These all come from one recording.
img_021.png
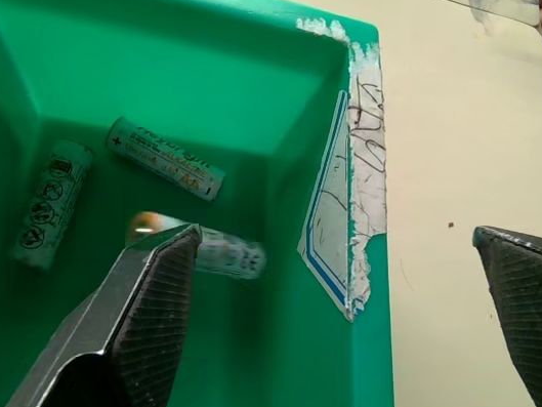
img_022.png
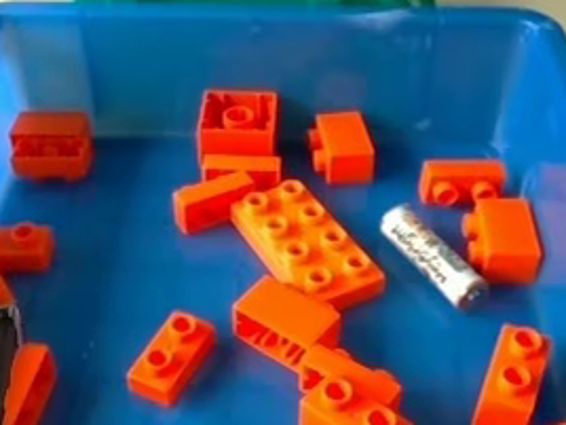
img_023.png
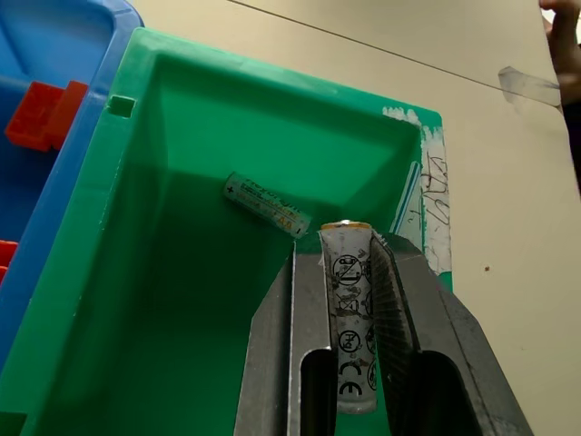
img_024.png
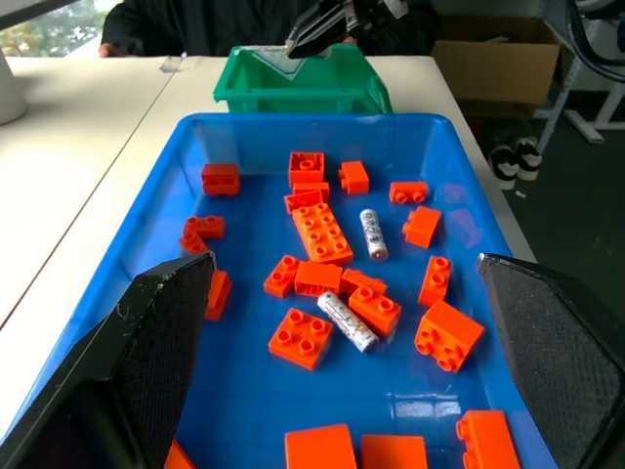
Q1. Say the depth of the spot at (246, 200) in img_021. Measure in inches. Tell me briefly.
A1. About 7.6 in from the camera.

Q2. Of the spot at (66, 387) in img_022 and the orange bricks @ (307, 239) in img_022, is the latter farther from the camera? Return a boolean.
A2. true

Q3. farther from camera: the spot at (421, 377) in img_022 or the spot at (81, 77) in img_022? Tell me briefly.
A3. The spot at (81, 77) in img_022 sits farther back.

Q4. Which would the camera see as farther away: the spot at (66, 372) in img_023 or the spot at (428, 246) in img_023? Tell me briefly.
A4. I think the spot at (428, 246) in img_023.

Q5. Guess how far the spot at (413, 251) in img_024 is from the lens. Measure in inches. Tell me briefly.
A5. Maybe 11.3 in.

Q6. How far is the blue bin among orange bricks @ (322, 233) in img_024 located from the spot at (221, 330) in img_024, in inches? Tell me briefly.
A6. Roughly 4.0 in in a straight line.

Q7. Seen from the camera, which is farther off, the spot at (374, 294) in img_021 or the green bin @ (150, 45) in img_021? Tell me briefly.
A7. I think the green bin @ (150, 45) in img_021.

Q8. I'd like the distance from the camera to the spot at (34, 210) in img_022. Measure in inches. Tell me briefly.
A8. Maybe 12.4 in.

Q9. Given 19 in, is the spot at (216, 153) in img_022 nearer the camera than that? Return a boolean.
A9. true

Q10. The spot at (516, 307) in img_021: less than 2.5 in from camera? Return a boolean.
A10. false

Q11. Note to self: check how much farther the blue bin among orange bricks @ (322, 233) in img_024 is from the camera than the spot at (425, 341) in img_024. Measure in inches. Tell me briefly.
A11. I'd say 2.6 in.

